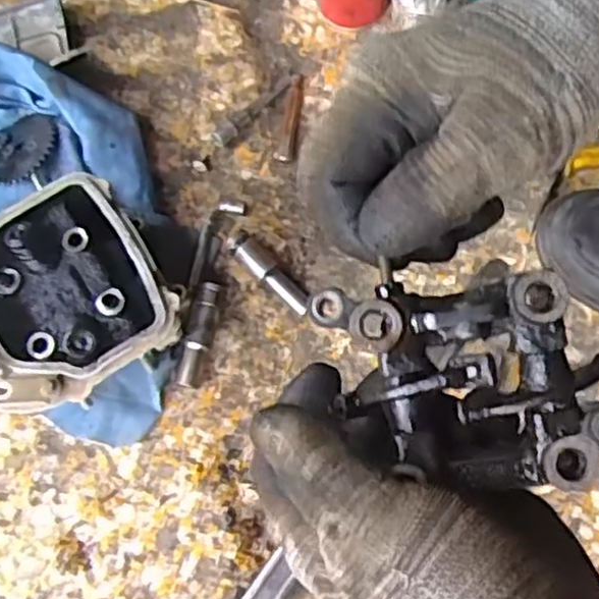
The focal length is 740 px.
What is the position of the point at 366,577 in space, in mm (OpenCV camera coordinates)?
(19, 80, 215)

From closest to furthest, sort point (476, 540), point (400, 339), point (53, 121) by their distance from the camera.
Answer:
point (476, 540) < point (400, 339) < point (53, 121)

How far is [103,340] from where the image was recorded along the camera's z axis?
496 millimetres

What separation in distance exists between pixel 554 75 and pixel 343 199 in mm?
75

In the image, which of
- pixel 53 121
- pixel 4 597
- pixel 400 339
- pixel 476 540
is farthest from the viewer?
pixel 53 121

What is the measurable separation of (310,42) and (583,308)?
303 mm

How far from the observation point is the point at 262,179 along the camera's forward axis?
0.578m

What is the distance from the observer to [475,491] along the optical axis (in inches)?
9.32

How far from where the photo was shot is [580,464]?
0.240 metres

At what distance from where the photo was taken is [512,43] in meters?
0.224

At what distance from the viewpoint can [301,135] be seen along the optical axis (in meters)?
0.589

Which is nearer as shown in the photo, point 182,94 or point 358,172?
point 358,172

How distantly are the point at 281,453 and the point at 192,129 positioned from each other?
40.4 cm

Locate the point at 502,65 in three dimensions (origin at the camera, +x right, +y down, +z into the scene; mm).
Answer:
(61, -70, 221)

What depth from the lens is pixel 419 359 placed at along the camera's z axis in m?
0.243

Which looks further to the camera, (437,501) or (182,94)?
(182,94)

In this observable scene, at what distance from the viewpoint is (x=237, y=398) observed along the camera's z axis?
21.31 inches

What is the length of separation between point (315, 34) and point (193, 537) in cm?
40.3

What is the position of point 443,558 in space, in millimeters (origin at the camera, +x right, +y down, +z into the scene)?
(40, 73, 210)

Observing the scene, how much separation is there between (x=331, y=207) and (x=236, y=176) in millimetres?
345

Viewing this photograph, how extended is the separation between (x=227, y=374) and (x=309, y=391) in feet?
0.907

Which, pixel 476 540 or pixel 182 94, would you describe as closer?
pixel 476 540

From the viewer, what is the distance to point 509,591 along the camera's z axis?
208mm
